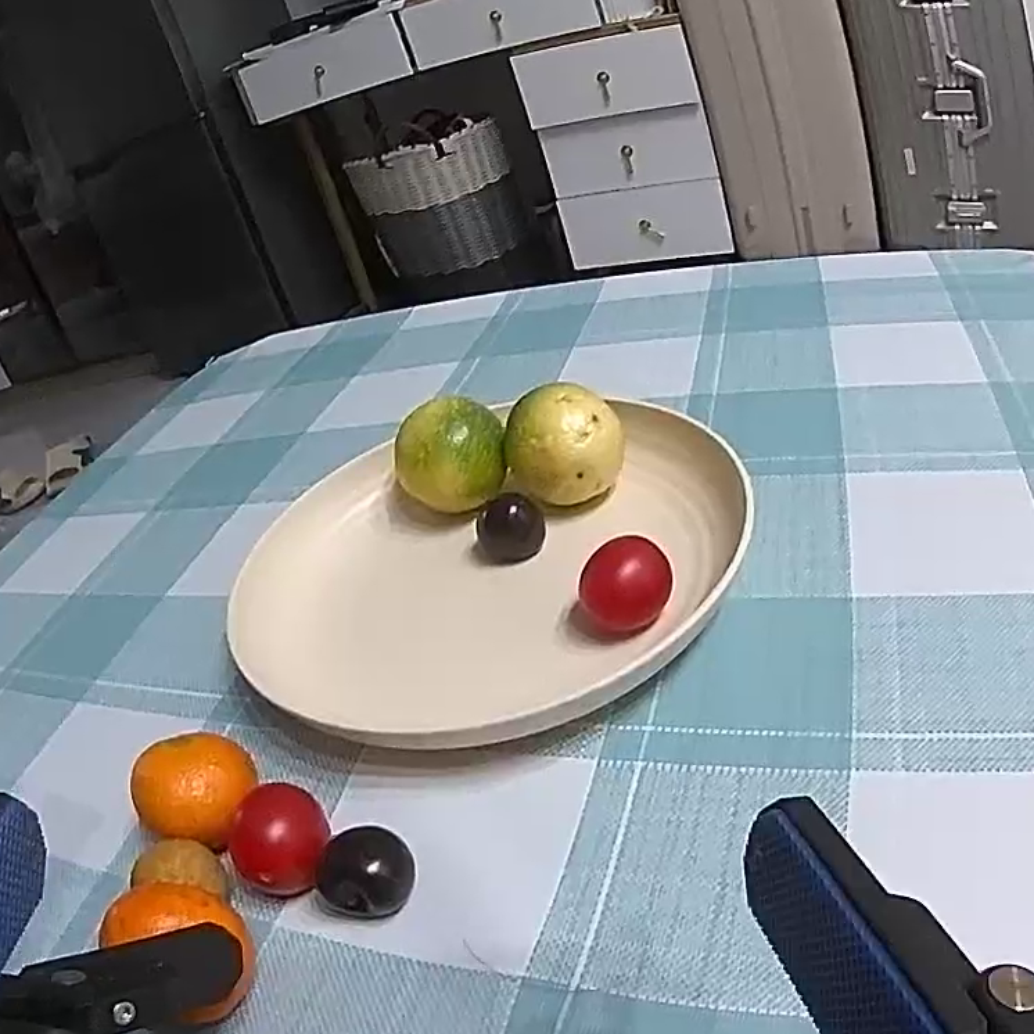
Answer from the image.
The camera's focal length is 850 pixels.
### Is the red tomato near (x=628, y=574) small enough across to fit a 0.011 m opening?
No

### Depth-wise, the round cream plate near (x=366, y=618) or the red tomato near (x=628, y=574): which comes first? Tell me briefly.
The red tomato is closer.

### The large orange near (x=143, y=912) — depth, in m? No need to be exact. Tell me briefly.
0.18 m, roughly.

